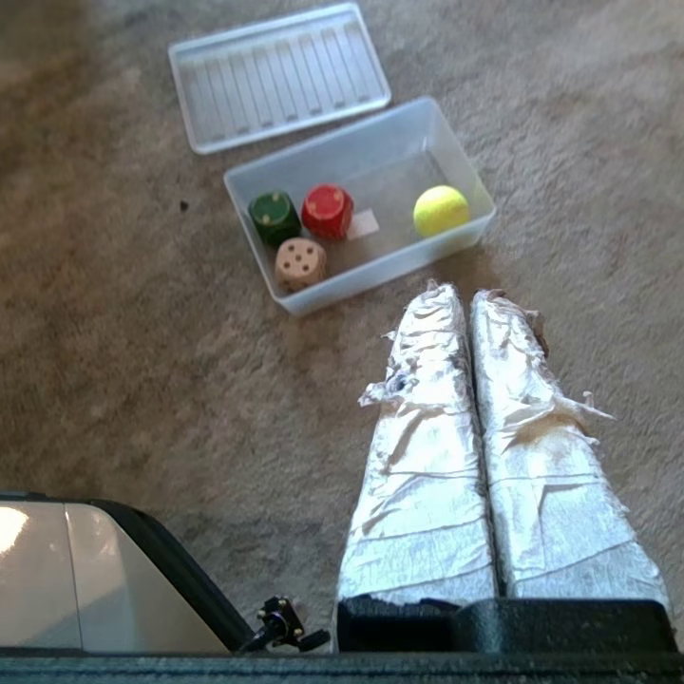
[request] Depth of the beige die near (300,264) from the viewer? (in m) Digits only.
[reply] 0.689
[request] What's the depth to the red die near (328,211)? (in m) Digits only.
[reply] 0.711
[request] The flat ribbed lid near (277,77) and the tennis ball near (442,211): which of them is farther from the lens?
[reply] flat ribbed lid
